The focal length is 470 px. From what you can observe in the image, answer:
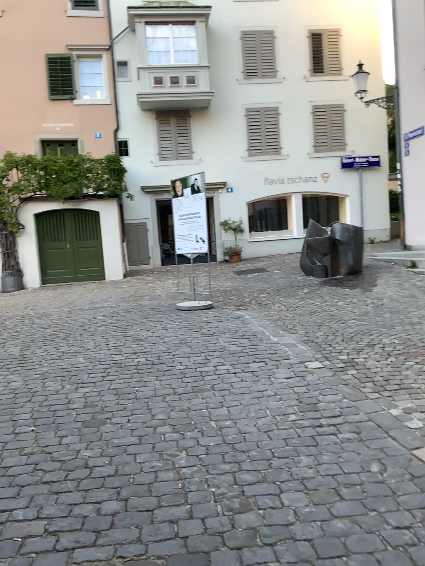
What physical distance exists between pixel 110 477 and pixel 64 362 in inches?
98.3

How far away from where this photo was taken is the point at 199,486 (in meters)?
2.46

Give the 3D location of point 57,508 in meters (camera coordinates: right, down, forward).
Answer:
(-0.76, 1.15, 2.33)

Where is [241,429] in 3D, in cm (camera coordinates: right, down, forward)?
(20, 102, 315)

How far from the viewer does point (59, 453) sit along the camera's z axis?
2.93 m

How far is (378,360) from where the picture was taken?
4355mm

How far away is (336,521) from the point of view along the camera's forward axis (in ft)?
6.96

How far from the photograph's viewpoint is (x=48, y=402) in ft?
12.5

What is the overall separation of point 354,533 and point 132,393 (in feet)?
7.52

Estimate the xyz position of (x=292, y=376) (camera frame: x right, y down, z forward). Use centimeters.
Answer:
(72, 88, 417)

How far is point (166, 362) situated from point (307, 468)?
7.88 ft

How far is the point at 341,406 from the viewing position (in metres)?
3.41

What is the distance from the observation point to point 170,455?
9.23 feet

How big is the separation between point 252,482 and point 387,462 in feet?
2.56

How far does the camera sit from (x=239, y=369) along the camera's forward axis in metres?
4.45

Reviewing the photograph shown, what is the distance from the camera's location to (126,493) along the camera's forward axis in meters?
2.44
